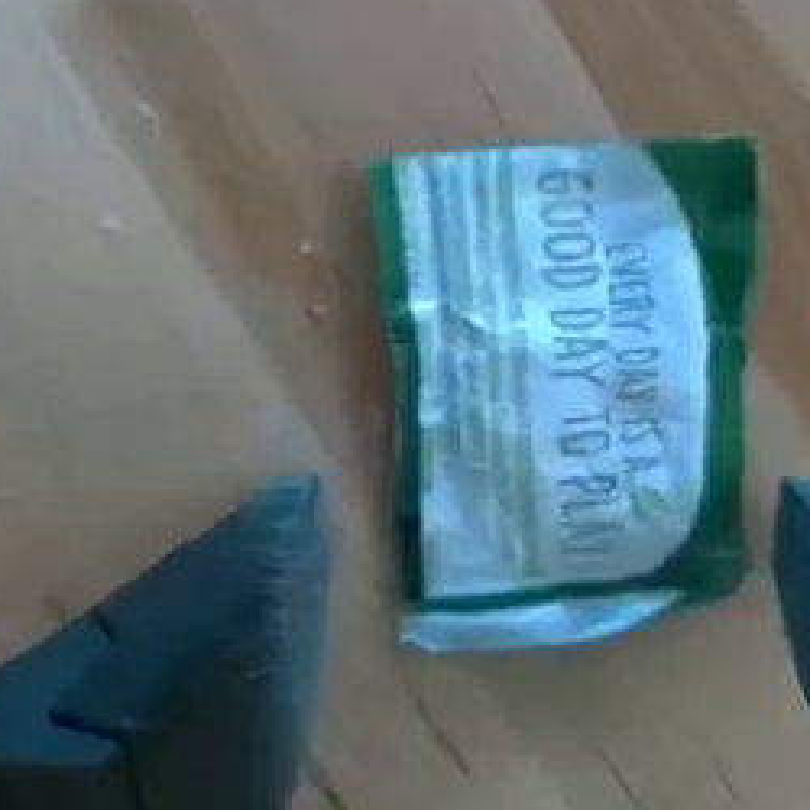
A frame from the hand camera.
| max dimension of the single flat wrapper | 5 centimeters |
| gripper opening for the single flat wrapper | 4 centimeters |
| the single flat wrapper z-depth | 11 centimeters |
